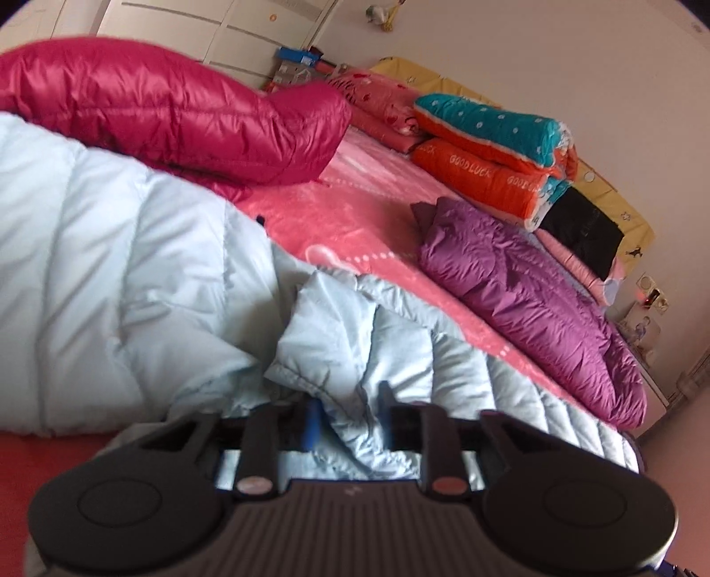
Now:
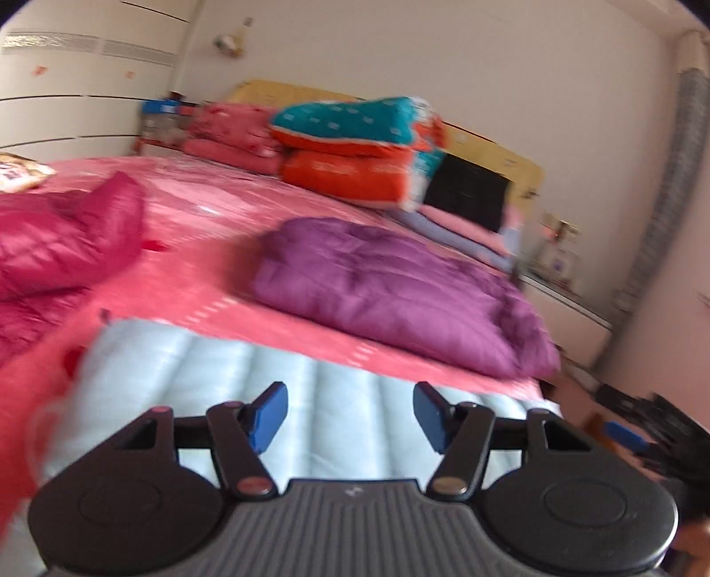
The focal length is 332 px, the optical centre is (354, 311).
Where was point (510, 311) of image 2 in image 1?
[616, 355]
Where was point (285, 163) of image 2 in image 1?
[418, 146]
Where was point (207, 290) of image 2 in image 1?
[369, 237]
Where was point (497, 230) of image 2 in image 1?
[604, 277]
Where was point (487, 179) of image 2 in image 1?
[605, 224]
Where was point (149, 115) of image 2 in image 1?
[286, 62]
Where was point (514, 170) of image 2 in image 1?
[628, 224]
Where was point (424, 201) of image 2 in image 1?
[540, 225]
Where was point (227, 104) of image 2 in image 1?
[372, 73]
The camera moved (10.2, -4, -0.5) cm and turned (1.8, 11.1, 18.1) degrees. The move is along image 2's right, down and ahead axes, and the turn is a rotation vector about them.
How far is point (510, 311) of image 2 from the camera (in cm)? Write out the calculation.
Match in image 1: (616, 355)
Lens distortion: too large to triangulate
Depth by eye ≈ 52.9 cm
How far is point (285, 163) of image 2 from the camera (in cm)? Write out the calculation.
Match in image 1: (418, 146)
Lens distortion: too large to triangulate
Depth by eye ≈ 131.8 cm
